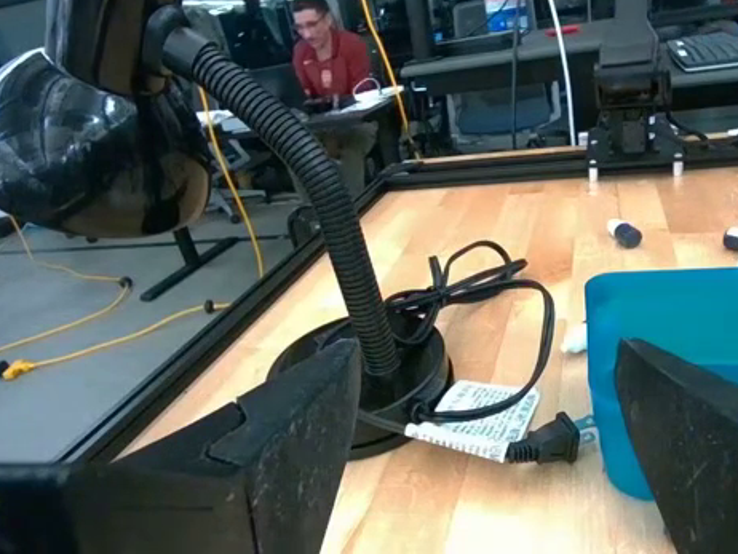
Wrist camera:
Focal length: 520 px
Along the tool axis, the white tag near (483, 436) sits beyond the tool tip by 138 millimetres.
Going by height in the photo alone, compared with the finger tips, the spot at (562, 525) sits lower.
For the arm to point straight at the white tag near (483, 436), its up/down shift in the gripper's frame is 126 millimetres down.
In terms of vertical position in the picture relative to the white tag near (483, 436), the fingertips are further up.
